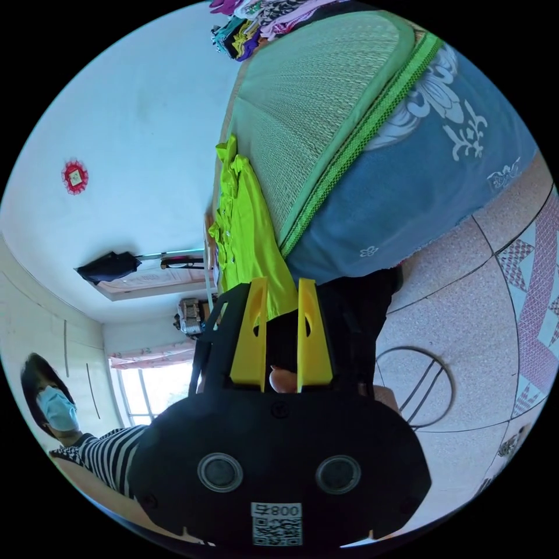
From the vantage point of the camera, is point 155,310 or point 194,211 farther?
point 155,310

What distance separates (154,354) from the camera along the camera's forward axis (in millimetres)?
3453

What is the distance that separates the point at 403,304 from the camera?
84.4 centimetres

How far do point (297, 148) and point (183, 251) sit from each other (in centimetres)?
254.4

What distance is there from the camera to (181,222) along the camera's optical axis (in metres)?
1.748

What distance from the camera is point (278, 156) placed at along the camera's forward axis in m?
0.260

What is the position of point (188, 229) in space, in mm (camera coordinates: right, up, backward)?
(-1262, 740, -1897)

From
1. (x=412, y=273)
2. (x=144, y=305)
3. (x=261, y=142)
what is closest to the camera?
(x=261, y=142)

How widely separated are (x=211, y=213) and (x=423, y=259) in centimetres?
200.9

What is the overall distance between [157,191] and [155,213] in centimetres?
31.7

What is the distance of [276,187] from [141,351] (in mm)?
5393

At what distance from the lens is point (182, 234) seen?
1.935 meters

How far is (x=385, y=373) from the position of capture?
96.8 cm

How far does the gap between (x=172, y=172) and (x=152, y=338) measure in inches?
173.81

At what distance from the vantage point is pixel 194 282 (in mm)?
3357

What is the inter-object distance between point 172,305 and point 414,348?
4625 millimetres

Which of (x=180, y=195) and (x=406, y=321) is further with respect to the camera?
(x=180, y=195)

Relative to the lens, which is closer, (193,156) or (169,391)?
(193,156)

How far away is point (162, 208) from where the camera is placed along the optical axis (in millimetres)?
1444

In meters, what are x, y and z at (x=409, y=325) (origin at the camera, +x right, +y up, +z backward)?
(0.781, -0.245, -0.817)

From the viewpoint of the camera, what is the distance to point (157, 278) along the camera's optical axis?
8.721 ft

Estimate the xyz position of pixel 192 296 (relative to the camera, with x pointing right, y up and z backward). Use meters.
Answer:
(-2.158, -0.253, -3.550)

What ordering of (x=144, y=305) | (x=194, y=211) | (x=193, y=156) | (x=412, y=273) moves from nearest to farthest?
(x=412, y=273) → (x=193, y=156) → (x=194, y=211) → (x=144, y=305)
